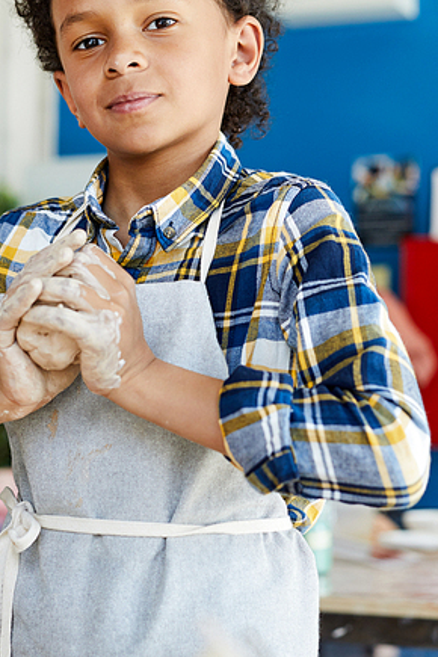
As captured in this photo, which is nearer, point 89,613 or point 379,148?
point 89,613

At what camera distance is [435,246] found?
367cm

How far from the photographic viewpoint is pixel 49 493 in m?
0.93

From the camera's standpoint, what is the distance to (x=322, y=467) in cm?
81

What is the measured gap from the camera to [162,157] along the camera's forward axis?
1.04 metres

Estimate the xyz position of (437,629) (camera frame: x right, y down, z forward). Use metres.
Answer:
(0.31, 0.43, 1.70)

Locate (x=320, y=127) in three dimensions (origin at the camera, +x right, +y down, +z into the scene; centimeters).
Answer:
(35, -69, 399)

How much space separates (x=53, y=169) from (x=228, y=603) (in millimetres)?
3346

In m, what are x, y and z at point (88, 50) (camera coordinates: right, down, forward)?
(-0.11, -0.24, 1.02)

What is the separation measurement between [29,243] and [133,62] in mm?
190

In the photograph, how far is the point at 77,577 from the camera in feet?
2.91

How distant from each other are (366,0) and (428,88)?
1.16 feet

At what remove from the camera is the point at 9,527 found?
94 cm

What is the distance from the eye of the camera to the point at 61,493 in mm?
916

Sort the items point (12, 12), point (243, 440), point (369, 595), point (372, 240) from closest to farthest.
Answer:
point (243, 440) → point (12, 12) → point (369, 595) → point (372, 240)

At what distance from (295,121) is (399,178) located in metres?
0.44

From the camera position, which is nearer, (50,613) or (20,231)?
(50,613)

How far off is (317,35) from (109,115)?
315cm

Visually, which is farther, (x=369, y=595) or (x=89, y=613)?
(x=369, y=595)

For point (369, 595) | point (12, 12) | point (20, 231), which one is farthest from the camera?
point (369, 595)

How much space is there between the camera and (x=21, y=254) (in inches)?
41.0

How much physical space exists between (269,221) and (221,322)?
0.09m

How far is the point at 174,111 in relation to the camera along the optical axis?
1.00m
